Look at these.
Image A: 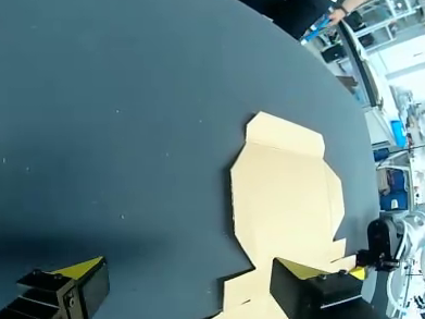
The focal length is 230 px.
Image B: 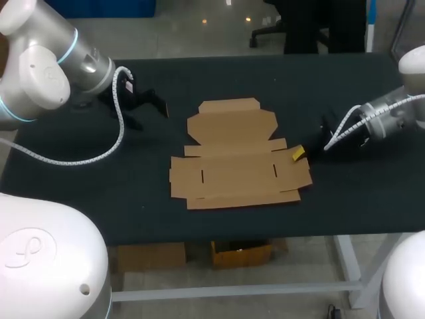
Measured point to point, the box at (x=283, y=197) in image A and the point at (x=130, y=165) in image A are 19.4 centimetres apart.
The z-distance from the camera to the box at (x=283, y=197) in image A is 28.2 centimetres.
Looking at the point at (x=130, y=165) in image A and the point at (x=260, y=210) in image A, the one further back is the point at (x=260, y=210) in image A.
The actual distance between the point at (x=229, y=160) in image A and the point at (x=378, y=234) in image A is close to 40.0 centimetres.
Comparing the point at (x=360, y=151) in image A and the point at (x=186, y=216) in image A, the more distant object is the point at (x=360, y=151) in image A.
